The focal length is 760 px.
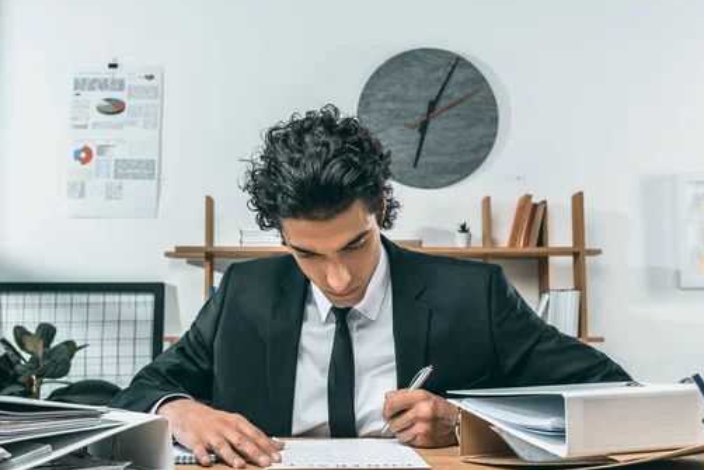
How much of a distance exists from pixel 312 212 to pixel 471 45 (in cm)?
193

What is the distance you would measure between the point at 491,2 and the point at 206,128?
1234mm

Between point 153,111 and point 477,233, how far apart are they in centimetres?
135

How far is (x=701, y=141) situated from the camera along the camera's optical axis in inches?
118

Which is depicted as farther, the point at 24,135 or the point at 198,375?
the point at 24,135

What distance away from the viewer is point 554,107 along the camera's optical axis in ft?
9.86

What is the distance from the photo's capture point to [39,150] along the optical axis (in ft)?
9.84

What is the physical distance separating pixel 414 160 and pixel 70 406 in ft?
7.35

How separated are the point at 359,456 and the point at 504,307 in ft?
2.10

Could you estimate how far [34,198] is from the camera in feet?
9.75

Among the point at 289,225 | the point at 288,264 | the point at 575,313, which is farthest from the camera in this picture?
the point at 575,313

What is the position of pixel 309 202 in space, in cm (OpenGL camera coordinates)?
(-7, 6, -133)

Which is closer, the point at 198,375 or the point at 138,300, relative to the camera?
the point at 198,375

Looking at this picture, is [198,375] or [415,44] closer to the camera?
[198,375]

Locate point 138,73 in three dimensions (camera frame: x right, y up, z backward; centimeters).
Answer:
(-84, 63, -302)

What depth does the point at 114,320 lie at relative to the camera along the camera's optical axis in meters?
2.91

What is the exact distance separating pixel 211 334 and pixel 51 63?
6.20ft

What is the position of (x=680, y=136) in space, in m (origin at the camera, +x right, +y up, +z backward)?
(1.29, 0.38, -3.00)

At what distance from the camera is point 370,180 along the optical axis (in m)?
1.43

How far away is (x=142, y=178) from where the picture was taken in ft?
9.77

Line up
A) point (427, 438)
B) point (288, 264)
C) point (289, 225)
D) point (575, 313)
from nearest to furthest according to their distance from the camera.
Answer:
point (427, 438) < point (289, 225) < point (288, 264) < point (575, 313)

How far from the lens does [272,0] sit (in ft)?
10.0

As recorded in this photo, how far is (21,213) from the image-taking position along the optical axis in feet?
9.71
